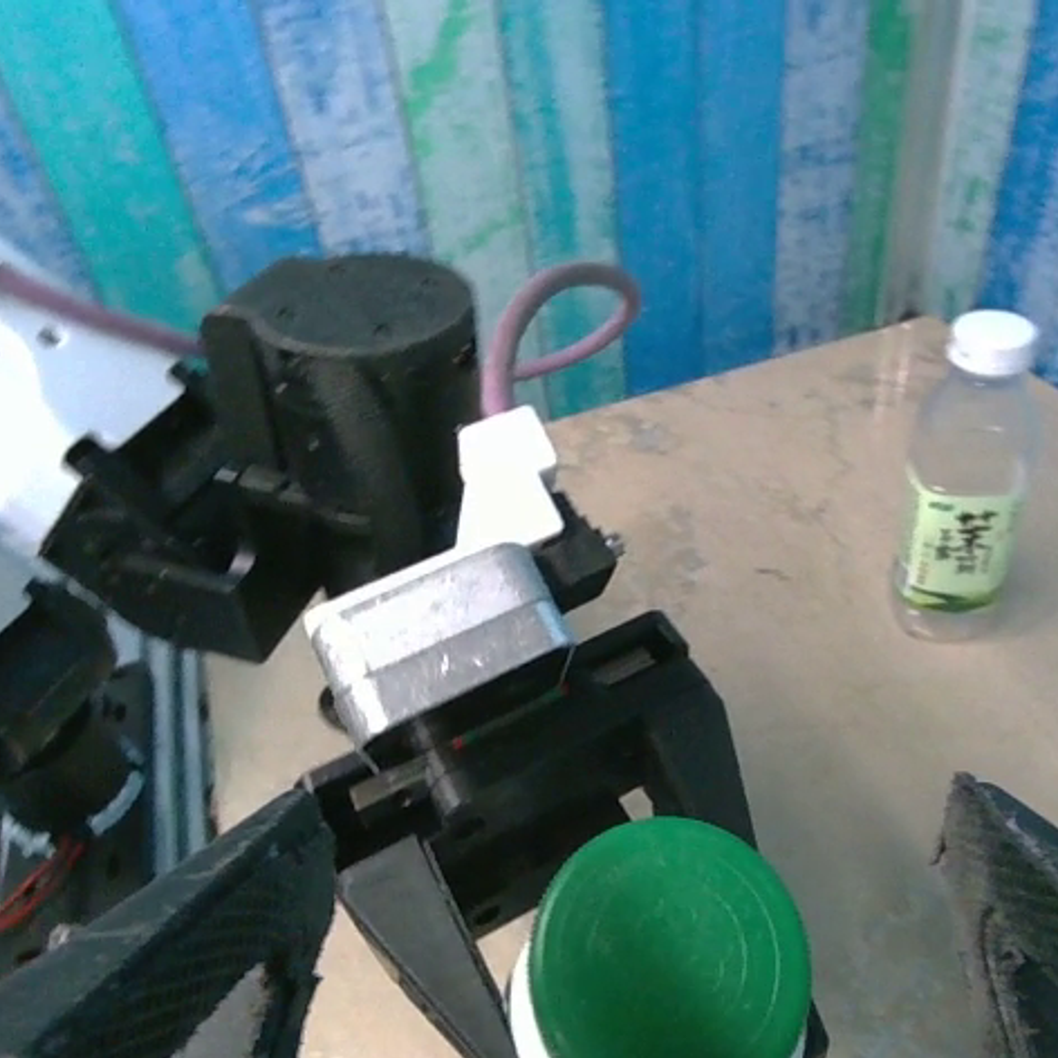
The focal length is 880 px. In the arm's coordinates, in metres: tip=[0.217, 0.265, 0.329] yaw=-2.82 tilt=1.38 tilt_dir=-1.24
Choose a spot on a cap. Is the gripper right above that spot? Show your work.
Cap: pixel (669, 944)
Where the gripper would land: (649, 971)
Offset right in the image ≈ 0.002 m
Offset up in the image ≈ 0.003 m
Image right, in the arm's axes = (cos(yaw), sin(yaw)) = (cos(-2.82), sin(-2.82)) = (-0.949, -0.316)
Image up, in the arm's axes = (-sin(yaw), cos(yaw)) = (0.316, -0.949)
Move = offset right * image right + offset up * image up = 0.002 * (-0.949, -0.316) + 0.003 * (0.316, -0.949) = (-0.001, -0.003) m
Target = tip + move = (0.217, 0.265) + (-0.001, -0.003) = (0.216, 0.262) m
Distance to move = sqrt((-0.001)^2 + (-0.003)^2) = 0.003 m
Lined up (within 0.02 m)? 0.003 < 0.02, so yes
